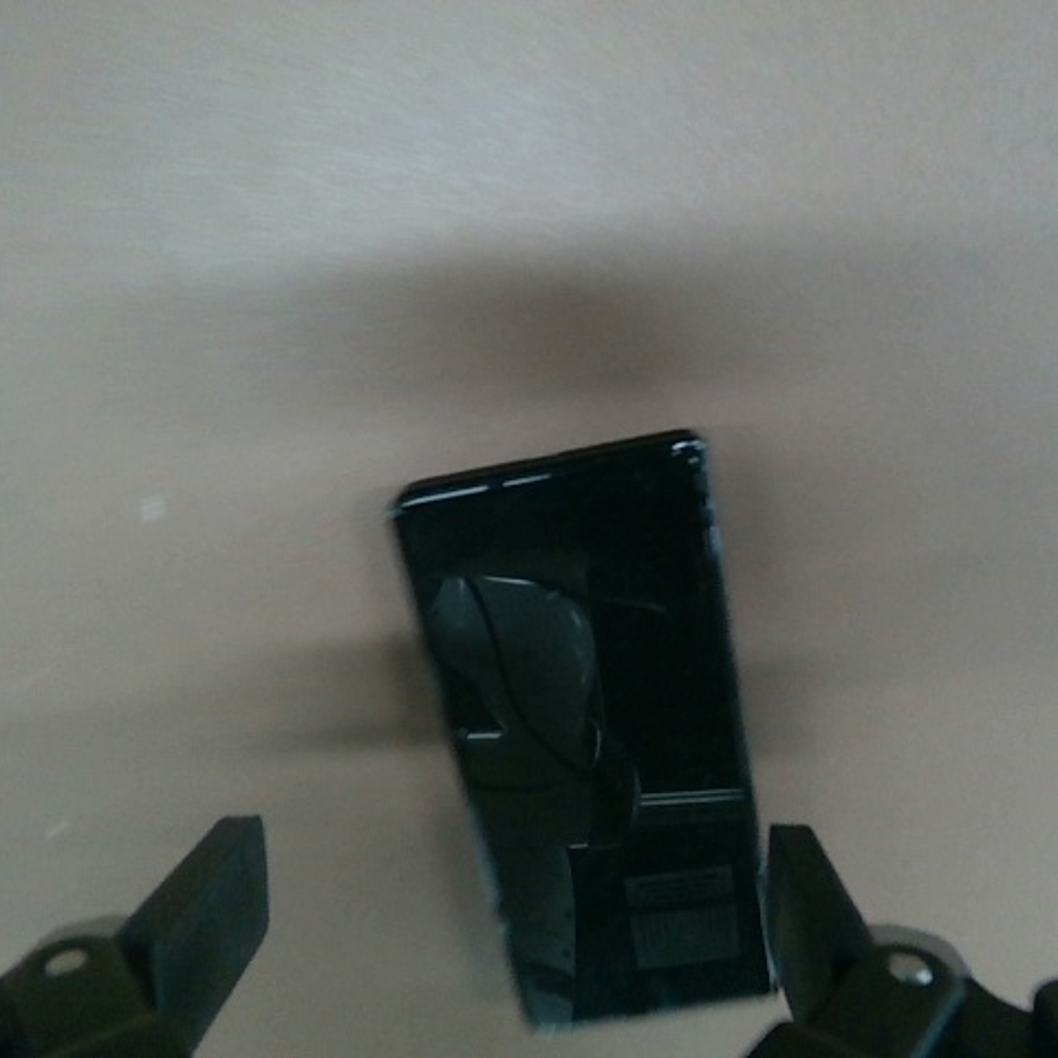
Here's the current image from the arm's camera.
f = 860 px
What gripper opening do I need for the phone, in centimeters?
That'd be about 7cm.
